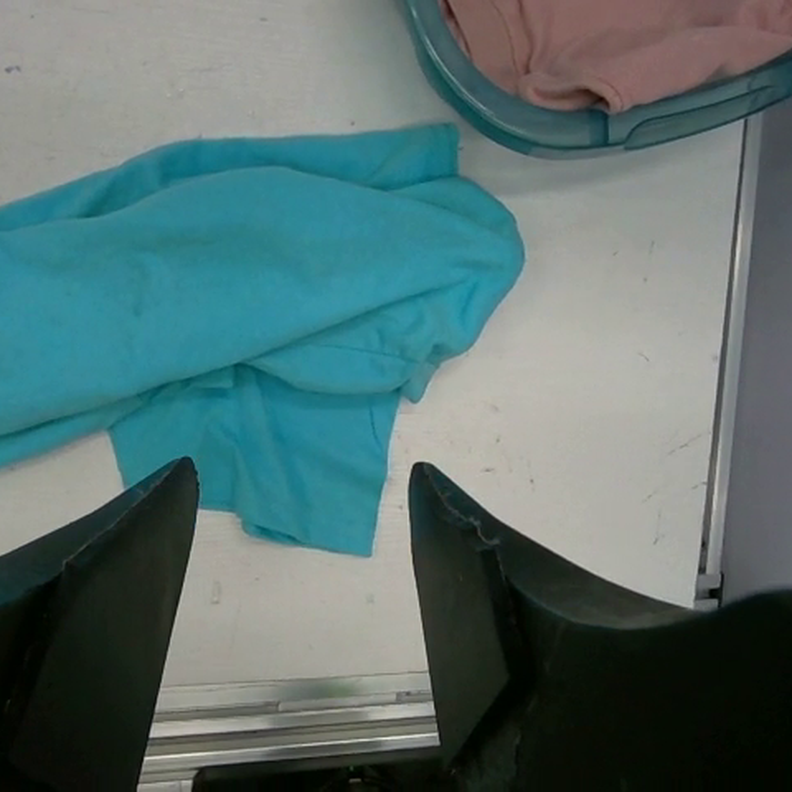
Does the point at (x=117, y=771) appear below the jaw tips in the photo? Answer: Yes
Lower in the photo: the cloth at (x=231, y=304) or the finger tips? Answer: The finger tips
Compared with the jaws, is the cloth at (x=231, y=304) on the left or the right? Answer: Left
